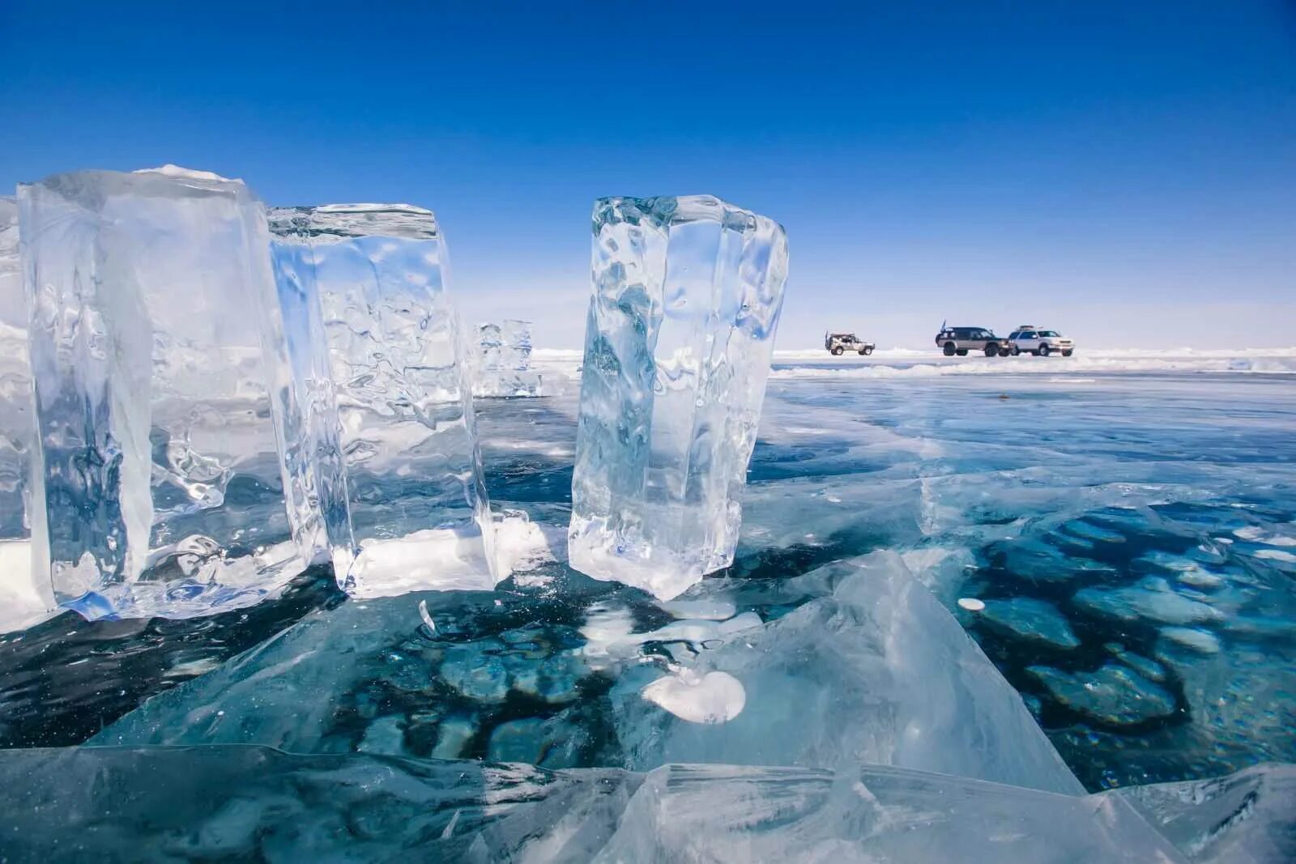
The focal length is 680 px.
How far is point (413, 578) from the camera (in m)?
1.213
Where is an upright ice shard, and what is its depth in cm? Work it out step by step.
Position in the image: (159, 395)
Edges: (131, 174), (189, 613)
Apparent span = √((189 − 131)² + (613 − 174)²) = 443 px
Real span ≈ 70.0 cm
Distance = focal length × real span / apparent span = 680 × 70.0 / 443 = 107.4 cm
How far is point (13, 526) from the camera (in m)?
1.136
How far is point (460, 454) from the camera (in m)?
1.209
